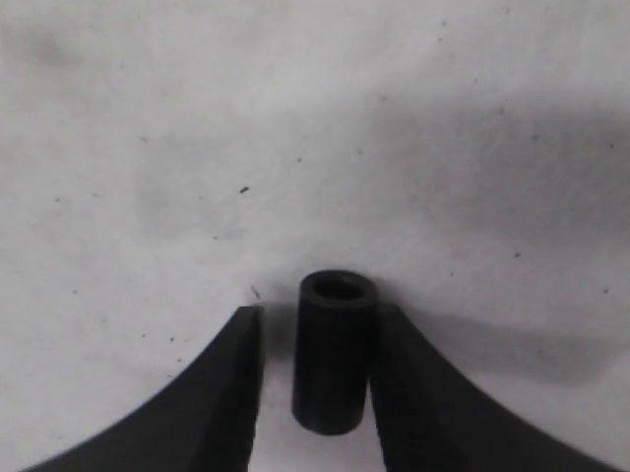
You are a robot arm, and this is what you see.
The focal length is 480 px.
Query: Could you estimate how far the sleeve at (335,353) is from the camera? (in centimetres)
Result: 10.2 centimeters.
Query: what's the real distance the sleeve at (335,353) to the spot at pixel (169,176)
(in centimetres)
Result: 5.5 centimeters.
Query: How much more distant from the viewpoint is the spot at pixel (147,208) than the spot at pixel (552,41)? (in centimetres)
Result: 2.6 centimeters.
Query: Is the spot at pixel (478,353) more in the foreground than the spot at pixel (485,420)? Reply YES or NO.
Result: NO.
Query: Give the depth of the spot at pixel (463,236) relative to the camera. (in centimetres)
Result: 10.4 centimeters.
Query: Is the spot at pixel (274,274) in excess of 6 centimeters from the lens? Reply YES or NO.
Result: YES.
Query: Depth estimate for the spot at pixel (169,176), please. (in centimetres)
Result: 11.2 centimeters.
